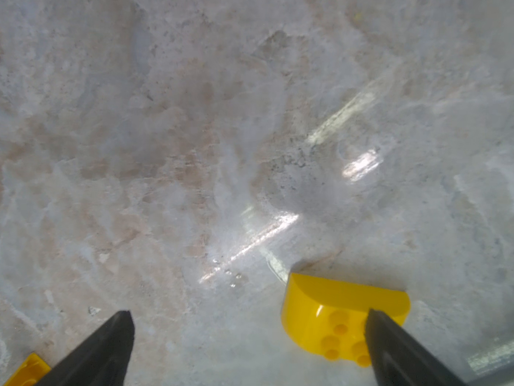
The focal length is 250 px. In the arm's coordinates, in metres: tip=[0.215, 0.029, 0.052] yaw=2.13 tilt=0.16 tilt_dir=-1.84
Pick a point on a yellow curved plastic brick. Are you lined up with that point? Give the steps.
Yellow curved plastic brick: pixel (325, 307)
Spot straight below the gripper: (257, 253)
Gap right in the picture: about 0.035 m
Gap up in the picture: about -0.015 m
Picture right, in the arm's axes = (cos(yaw), sin(yaw)) = (cos(2.13), sin(2.13)) = (-0.531, 0.848)
Picture up, in the arm's axes = (-sin(yaw), cos(yaw)) = (-0.848, -0.531)
Move = gap right * picture right + gap up * picture up = 0.035 * (-0.531, 0.848) + (-0.015) * (-0.848, -0.531) = (-0.006, 0.038) m
New position = tip + move = (0.215, 0.029) + (-0.006, 0.038) = (0.209, 0.067) m
Length of the move = sqrt((-0.006)^2 + 0.038^2) = 0.038 m
Lined up (within 0.02 m)? 0.038 >= 0.02, so no
